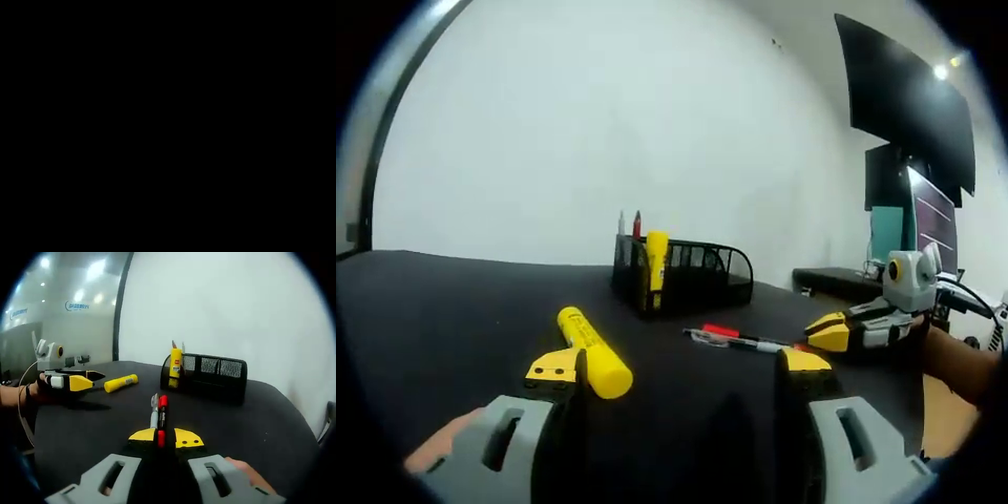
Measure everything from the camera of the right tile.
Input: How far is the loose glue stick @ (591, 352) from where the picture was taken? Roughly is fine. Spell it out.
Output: One hundred thirty-eight millimetres.
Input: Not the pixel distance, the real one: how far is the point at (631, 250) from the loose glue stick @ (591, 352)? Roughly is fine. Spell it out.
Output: Two hundred five millimetres.
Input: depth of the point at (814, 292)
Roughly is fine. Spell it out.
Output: One thousand sixty-nine millimetres.
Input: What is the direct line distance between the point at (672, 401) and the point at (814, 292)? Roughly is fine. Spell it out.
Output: One thousand two hundred thirty-one millimetres.
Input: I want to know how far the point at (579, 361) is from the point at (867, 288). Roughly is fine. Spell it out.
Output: One thousand two hundred thirty-one millimetres.
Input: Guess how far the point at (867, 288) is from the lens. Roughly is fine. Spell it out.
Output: Seven hundred ninety-nine millimetres.
